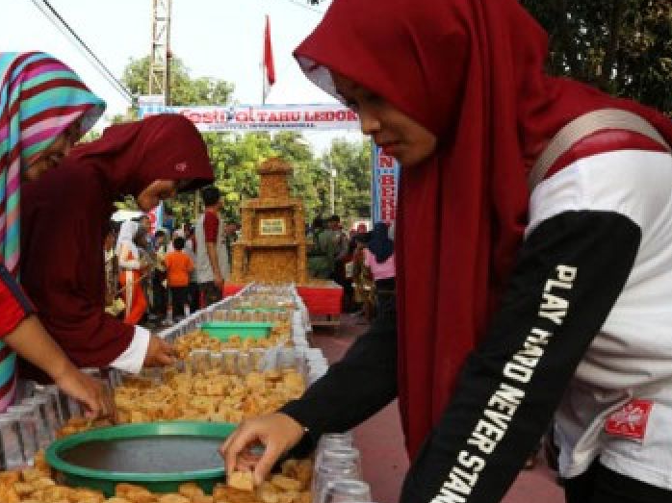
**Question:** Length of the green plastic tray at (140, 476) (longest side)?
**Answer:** 0.3 m.

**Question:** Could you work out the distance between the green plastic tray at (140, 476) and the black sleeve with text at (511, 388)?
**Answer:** 0.7 m.

